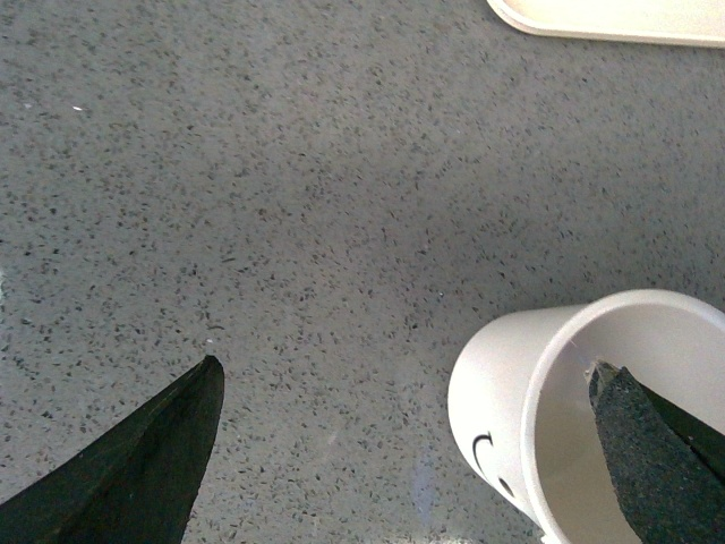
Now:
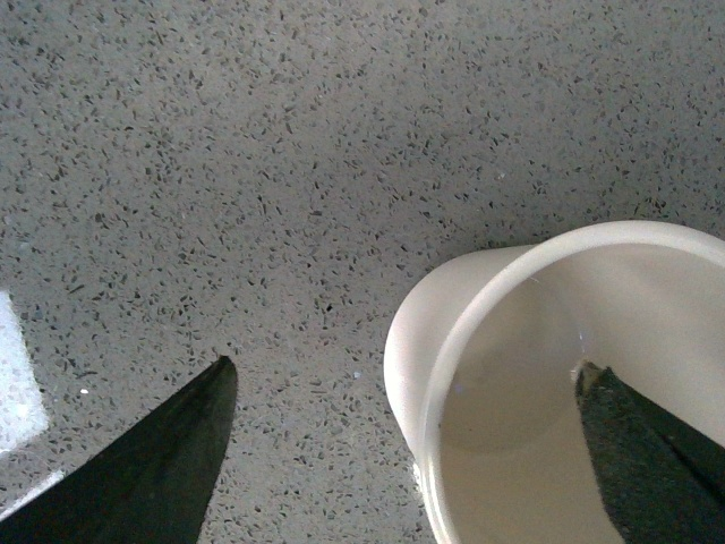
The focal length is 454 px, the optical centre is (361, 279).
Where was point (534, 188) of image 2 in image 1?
[584, 276]
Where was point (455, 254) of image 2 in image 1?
[517, 310]
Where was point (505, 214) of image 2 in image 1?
[560, 290]
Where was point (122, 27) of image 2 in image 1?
[319, 87]
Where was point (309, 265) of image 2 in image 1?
[409, 289]
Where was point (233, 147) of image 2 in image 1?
[375, 189]
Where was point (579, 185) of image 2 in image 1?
[618, 283]
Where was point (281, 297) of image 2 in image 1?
[382, 307]
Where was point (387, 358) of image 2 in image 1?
[459, 372]
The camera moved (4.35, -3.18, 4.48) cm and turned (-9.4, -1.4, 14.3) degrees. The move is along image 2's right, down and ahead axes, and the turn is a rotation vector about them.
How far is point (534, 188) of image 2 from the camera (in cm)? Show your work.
In image 1: (584, 276)
Lens distortion: small
Corrected for the turn = (584, 276) rotated by (9.4, 1.4, -14.3) degrees = (586, 142)
Disparity in x = 586 - 534 = 52 px
Pixels from centre = 586 - 361 = 225 px
Depth = (focal length * move right - pixels from centre * move ahead) / disparity = (454 * 4.35 - 225 * 4.48) / 52 = (1974.9 - 1008) / 52 = 966.9 / 52 = 18.6 cm
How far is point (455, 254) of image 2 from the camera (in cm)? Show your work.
In image 1: (517, 310)
Lens distortion: small
Corrected for the turn = (517, 310) rotated by (9.4, 1.4, -14.3) degrees = (524, 194)
Disparity in x = 524 - 455 = 69 px
Pixels from centre = 524 - 361 = 163 px
Depth = (focal length * move right - pixels from centre * move ahead) / disparity = (454 * 4.35 - 163 * 4.48) / 69 = (1974.9 - 730.24) / 69 = 1244.66 / 69 = 18.0 cm
